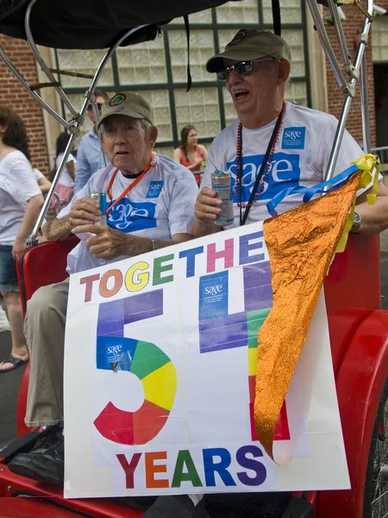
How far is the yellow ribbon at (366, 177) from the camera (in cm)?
182.9
